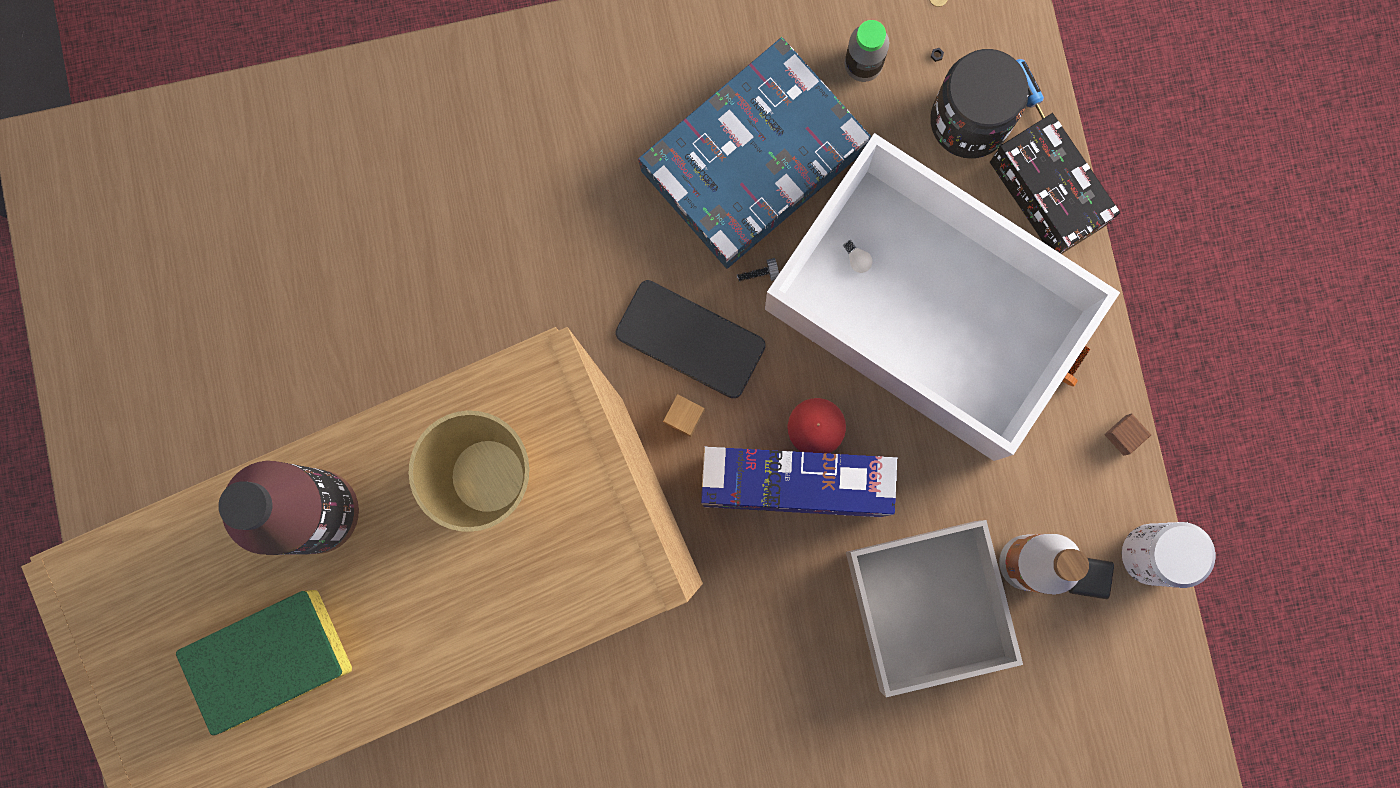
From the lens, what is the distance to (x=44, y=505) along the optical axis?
2.542 m

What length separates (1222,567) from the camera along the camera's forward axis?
2.491m

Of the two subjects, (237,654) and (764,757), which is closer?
(237,654)

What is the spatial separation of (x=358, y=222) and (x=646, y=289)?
33.2cm

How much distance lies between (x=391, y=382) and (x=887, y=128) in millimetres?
618

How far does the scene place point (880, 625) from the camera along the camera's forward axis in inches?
66.57

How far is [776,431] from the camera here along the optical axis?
171.7cm

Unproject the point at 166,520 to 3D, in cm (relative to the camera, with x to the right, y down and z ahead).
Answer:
(-39.1, 9.3, 114.9)

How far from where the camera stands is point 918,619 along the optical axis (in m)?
1.691

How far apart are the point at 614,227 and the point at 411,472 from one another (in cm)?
72.8

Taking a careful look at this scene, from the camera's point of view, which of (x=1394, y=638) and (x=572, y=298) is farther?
(x=1394, y=638)

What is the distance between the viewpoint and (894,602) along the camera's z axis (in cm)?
169.3

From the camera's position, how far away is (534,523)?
1.143 meters

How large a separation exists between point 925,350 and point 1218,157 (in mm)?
1082

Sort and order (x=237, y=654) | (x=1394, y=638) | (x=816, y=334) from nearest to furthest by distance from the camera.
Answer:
(x=237, y=654) → (x=816, y=334) → (x=1394, y=638)

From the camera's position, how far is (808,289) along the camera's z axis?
172.8 centimetres

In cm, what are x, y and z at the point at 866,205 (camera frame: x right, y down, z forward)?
(18.4, -20.9, 173.6)
